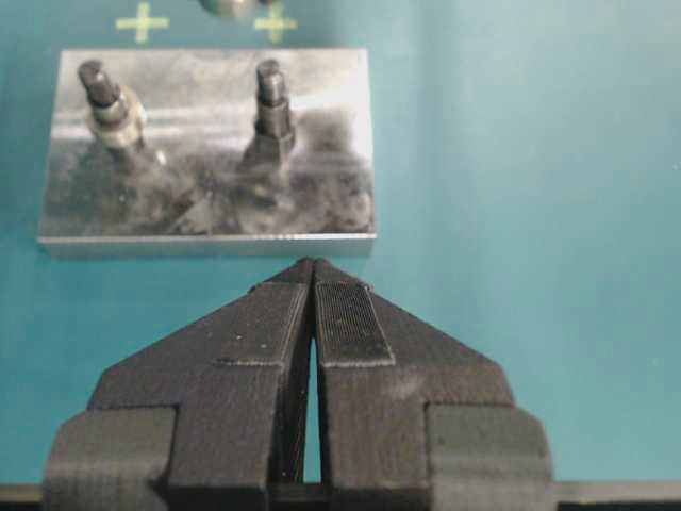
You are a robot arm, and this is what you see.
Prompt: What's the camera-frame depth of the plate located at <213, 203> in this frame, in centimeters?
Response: 29.6 cm

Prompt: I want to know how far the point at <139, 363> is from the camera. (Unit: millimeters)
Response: 91 mm

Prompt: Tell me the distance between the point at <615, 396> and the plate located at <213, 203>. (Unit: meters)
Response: 0.194 m

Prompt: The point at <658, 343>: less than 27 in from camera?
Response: yep

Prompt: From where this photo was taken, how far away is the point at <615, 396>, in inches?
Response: 11.5 in

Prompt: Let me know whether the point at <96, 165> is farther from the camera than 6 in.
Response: yep

